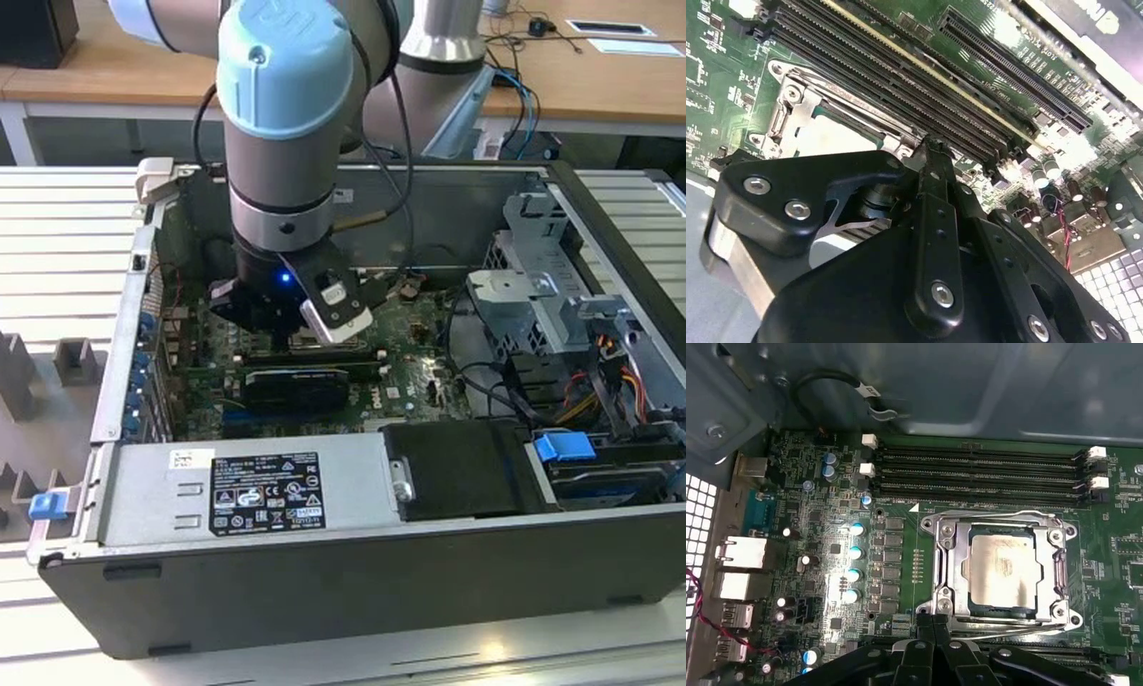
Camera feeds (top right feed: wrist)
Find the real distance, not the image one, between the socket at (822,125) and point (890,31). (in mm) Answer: Around 63 millimetres
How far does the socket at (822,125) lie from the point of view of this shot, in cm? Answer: Around 16 centimetres
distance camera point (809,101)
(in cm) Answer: Around 15 centimetres
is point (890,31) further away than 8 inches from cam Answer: Nope
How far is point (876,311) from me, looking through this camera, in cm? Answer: Around 6 centimetres
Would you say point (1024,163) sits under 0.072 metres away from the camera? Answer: Nope
